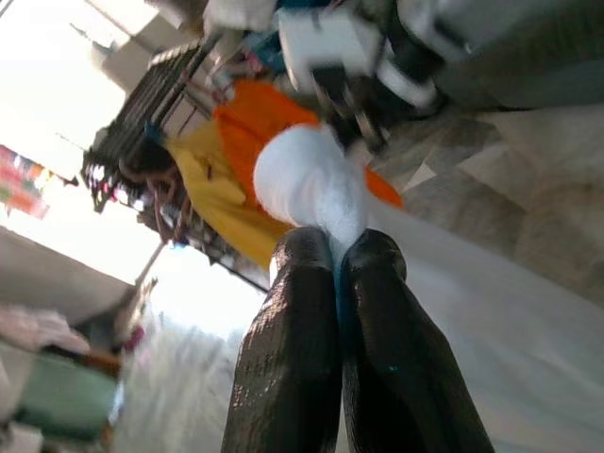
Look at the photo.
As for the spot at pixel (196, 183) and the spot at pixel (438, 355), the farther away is the spot at pixel (196, 183).
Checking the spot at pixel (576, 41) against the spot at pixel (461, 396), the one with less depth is the spot at pixel (461, 396).
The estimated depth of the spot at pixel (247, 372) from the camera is 2.4 inches.
